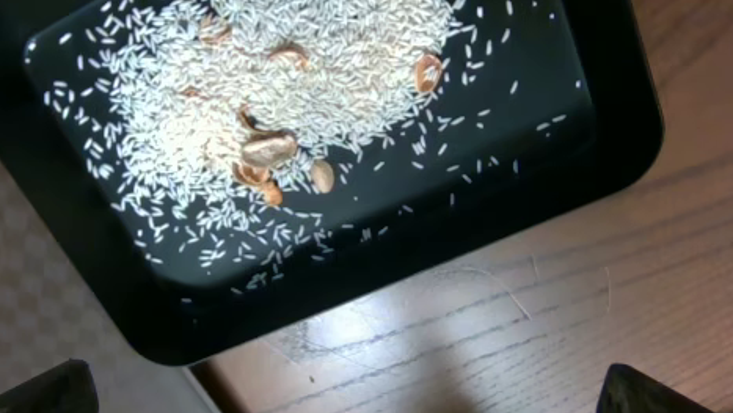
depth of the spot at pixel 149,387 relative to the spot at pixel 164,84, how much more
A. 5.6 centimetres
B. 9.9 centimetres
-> A.
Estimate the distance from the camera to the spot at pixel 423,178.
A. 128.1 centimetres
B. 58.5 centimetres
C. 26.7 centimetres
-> C.
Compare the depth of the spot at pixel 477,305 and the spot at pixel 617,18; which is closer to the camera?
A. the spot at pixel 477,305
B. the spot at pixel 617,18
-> B.
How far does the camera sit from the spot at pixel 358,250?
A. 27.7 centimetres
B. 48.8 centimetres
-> A.
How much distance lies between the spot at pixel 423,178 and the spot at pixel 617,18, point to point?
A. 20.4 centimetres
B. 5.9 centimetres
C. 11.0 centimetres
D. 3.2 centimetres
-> C.
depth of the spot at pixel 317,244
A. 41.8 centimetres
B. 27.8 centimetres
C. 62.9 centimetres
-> B.
